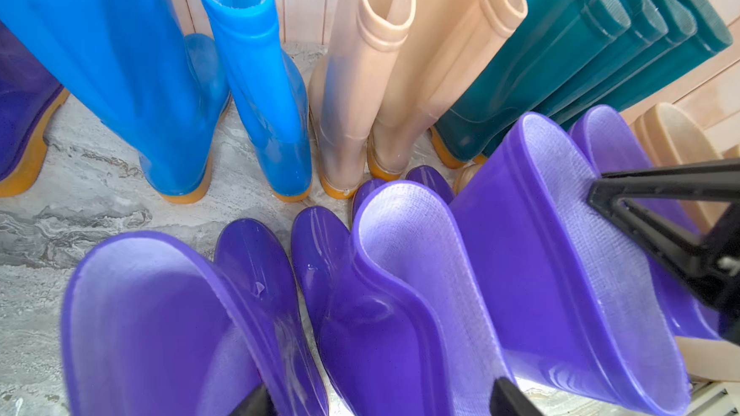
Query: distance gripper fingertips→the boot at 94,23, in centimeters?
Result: 24.3 cm.
